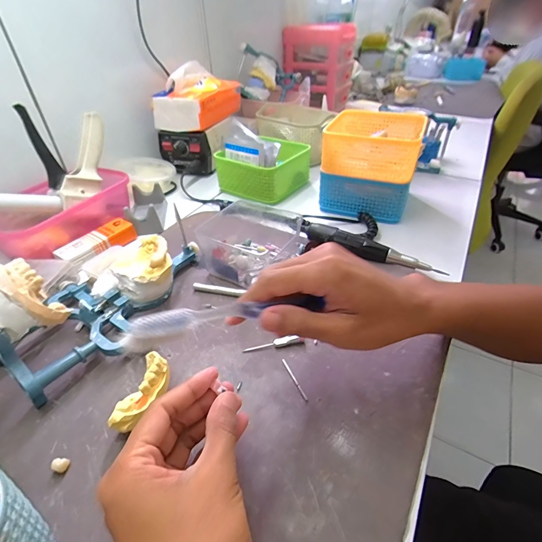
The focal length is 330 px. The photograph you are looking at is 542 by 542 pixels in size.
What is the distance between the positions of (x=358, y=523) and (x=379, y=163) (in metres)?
0.393

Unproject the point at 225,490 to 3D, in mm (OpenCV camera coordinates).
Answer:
(-23, 114, 169)

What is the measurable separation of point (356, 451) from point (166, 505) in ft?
0.460

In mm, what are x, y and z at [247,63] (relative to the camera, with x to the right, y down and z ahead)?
(-54, -489, 769)

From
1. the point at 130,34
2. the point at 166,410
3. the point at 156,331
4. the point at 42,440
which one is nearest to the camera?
the point at 156,331

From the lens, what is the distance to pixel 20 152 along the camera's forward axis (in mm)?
508

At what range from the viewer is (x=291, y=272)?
222 mm

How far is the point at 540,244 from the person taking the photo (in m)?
1.758

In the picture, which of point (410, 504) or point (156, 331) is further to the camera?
point (410, 504)

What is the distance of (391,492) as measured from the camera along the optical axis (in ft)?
0.715

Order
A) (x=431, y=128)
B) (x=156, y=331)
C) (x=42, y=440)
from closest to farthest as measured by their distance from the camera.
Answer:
1. (x=156, y=331)
2. (x=42, y=440)
3. (x=431, y=128)

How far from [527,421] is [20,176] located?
111.0 cm

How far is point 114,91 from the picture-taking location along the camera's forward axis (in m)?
0.632

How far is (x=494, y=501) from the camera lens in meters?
0.438

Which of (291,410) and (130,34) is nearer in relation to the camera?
(291,410)

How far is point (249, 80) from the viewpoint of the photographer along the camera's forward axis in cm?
78.7

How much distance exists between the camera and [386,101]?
1.077m

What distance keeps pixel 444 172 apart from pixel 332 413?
0.547 m

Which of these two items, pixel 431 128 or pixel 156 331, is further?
pixel 431 128

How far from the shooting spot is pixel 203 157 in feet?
2.019

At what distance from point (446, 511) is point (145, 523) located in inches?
16.64

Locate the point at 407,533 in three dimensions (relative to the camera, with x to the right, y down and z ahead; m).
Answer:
(0.084, 0.162, 0.202)

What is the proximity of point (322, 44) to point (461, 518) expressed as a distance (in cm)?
106.0
